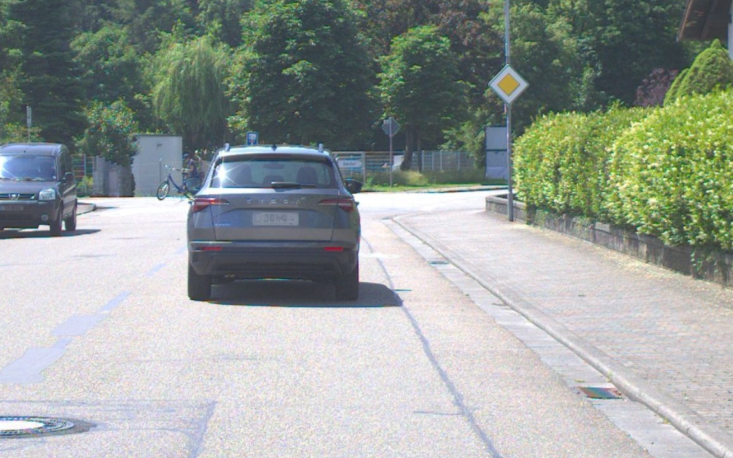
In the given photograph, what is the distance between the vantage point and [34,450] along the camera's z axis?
10.9m

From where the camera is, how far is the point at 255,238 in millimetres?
21631

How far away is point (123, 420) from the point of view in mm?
12138

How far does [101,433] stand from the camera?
11.5m

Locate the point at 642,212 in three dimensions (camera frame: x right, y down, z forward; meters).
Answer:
(3.53, -0.21, 28.14)

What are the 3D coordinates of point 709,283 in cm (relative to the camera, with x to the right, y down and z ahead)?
(371, 58, 2384)

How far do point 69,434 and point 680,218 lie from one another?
1448 cm

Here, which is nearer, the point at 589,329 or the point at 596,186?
the point at 589,329

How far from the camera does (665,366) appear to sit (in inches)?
609

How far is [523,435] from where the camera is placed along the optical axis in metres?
12.0

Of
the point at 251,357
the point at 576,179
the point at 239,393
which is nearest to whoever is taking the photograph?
the point at 239,393

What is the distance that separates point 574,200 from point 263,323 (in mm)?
17275

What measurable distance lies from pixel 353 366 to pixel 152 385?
1904 mm

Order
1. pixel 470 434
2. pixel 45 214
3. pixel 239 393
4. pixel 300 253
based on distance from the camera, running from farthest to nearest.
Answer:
pixel 45 214 → pixel 300 253 → pixel 239 393 → pixel 470 434

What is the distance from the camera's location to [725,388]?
14.0 m

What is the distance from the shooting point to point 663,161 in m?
25.7

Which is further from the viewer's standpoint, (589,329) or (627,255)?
(627,255)

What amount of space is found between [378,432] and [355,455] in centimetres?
93

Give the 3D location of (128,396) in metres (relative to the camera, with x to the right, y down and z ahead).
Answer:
(-1.46, 1.02, 13.40)

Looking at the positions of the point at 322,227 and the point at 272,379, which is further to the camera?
the point at 322,227

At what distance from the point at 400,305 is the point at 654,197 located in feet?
19.3

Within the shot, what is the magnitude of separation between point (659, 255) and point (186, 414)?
1656cm

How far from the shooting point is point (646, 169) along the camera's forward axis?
26981mm
